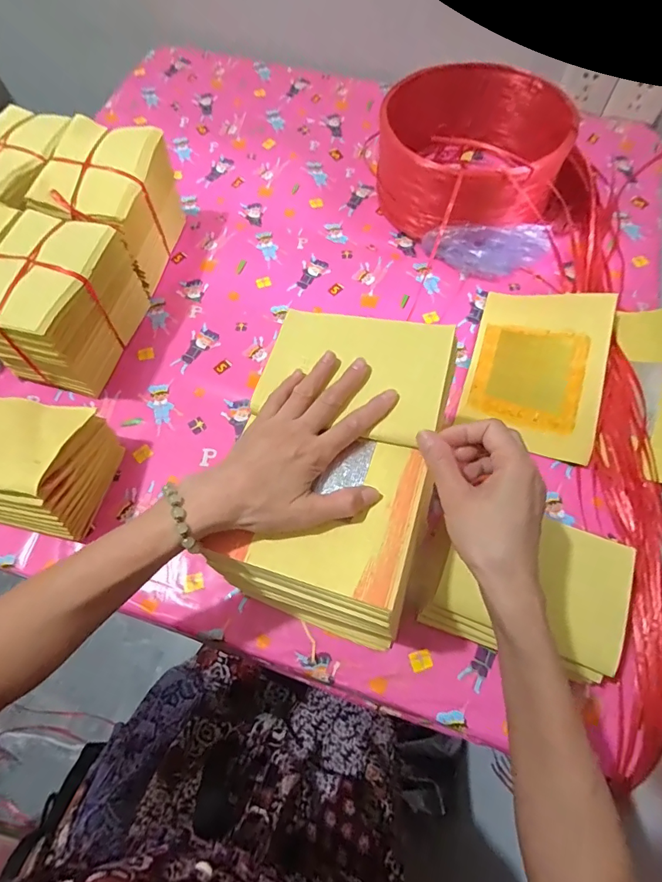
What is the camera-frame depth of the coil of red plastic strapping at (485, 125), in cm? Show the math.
Edges: (378, 145), (574, 145)
Real span parallel to the image plane ~ 29.4 cm
Apparent span = 574 - 378 = 196 px
Focal length ~ 440 px
Depth = focal length * real span / apparent span = 440 * 29.4 / 196 = 66.0 cm
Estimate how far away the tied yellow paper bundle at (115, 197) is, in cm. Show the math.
Edges: (53, 152), (183, 229)
Real span parallel to the image plane ~ 21.1 cm
Apparent span = sqrt((183 - 53)**2 + (229 - 152)**2) = 151 px
Depth = focal length * real span / apparent span = 440 * 21.1 / 151 = 61.5 cm
